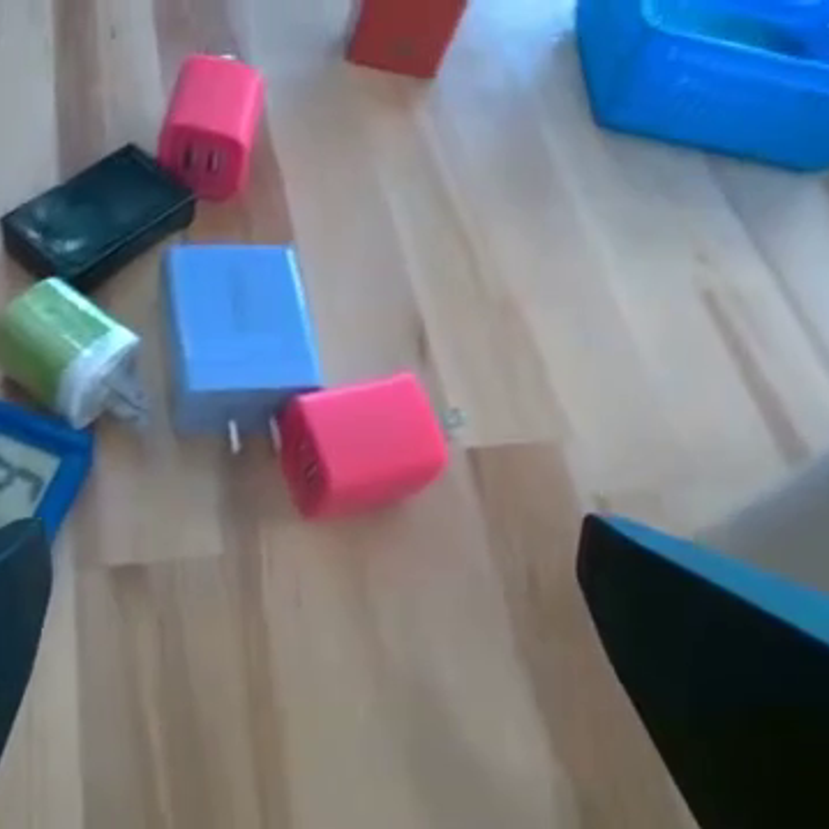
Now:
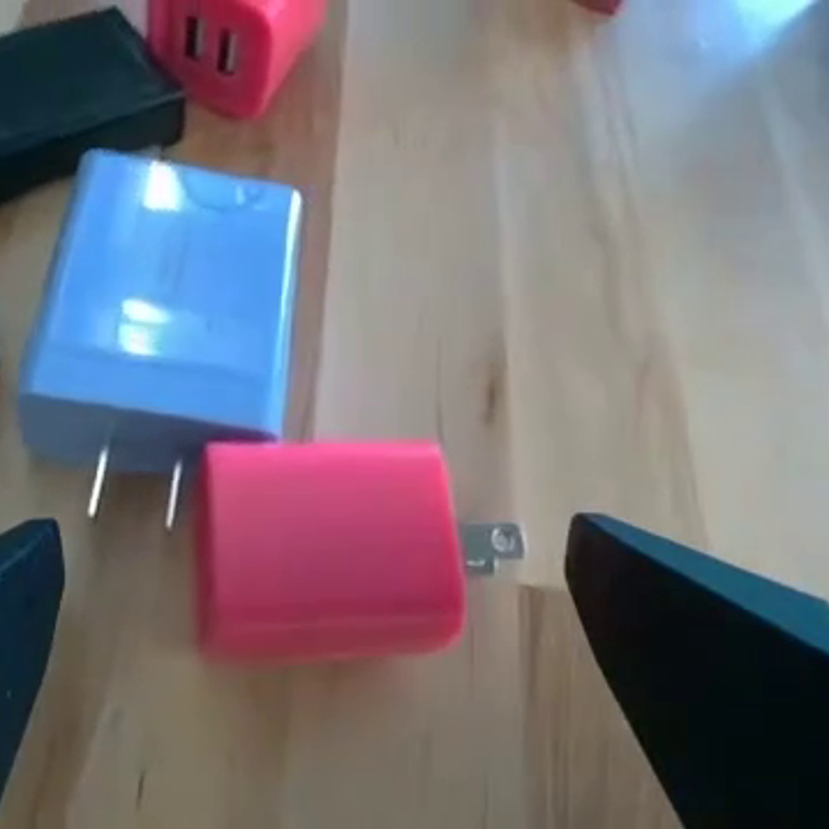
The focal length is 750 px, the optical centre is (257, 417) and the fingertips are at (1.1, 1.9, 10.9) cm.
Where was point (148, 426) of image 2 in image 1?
[249, 397]
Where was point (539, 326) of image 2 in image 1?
[438, 299]
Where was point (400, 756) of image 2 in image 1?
[425, 552]
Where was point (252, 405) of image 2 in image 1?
[305, 372]
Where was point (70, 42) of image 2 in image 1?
[119, 174]
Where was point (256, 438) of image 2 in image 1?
[313, 389]
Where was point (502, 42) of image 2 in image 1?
[367, 111]
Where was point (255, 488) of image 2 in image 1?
[327, 416]
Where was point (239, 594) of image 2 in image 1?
[337, 470]
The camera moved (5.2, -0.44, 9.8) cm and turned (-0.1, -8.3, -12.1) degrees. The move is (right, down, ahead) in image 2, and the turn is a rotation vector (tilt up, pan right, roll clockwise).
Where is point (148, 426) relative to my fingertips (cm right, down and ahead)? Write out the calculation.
Match in image 1: (249, 397)
Lens distortion: small
Corrected for the turn = (249, 397) rotated by (0.1, 8.3, 12.1) degrees = (362, 406)
Shift in x = 362 - 148 = 214 px
Pixels from centre = 362 - 257 = 105 px
Depth = (focal length * move right - pixels from centre * move ahead) / shift = (750 * 5.2 - 105 * 9.8) / 214 = (3900 - 1029) / 214 = 2871 / 214 = 13.4 cm
Right of the camera = (x - centre x) * depth / focal length = (148 - 257) * 13.4 / 750 = -1.9 cm
Down from the camera = (y - centre y) * depth / focal length = (426 - 417) * 13.4 / 750 = 0.2 cm
From the fingertips = (right, down, depth) - fingertips = (-1.9, 0.2, 13.4) - (1.1, 1.9, 10.9) = (-3.0, -1.7, 2.5) cm
Between the fingers? no
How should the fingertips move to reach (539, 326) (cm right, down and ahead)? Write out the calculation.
Match in image 1: (438, 299)
Lens distortion: small
Corrected for the turn = (438, 299) rotated by (0.1, 8.3, 12.1) degrees = (580, 346)
Shift in x = 580 - 539 = 41 px
Pixels from centre = 580 - 257 = 323 px
Depth = (focal length * move right - pixels from centre * move ahead) / shift = (750 * 5.2 - 323 * 9.8) / 41 = (3900 - 3165.4) / 41 = 734.6 / 41 = 17.9 cm
Right of the camera = (x - centre x) * depth / focal length = (539 - 257) * 17.9 / 750 = 6.7 cm
Down from the camera = (y - centre y) * depth / focal length = (326 - 417) * 17.9 / 750 = -2.2 cm
From the fingertips = (right, down, depth) - fingertips = (6.7, -2.2, 17.9) - (1.1, 1.9, 10.9) = (5.6, -4.1, 7.0) cm
Between the fingers? no
